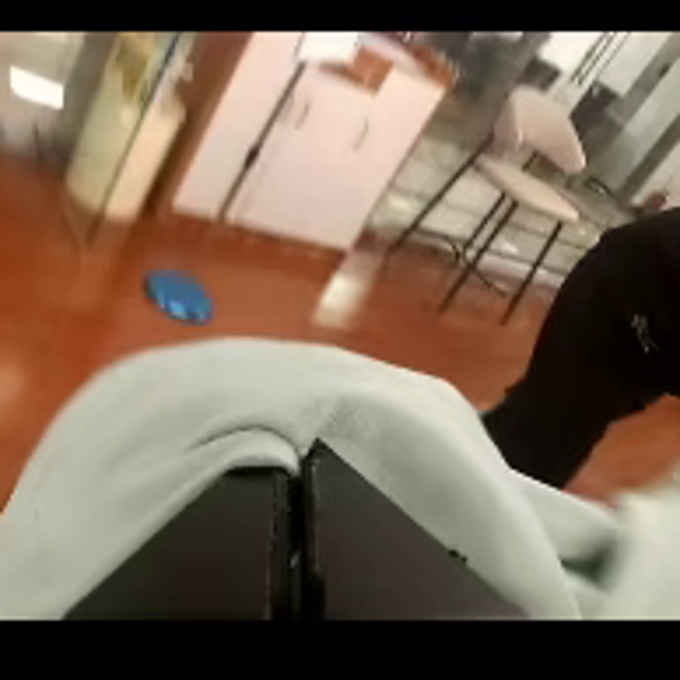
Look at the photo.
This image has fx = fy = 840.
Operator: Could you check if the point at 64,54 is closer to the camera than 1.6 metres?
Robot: nope
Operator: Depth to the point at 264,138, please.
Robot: 2.34 metres
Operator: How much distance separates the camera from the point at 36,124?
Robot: 2.13 metres
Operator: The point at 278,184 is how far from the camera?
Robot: 2.50 metres
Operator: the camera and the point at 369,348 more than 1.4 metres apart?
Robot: yep
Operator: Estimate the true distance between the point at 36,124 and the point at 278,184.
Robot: 0.70 metres
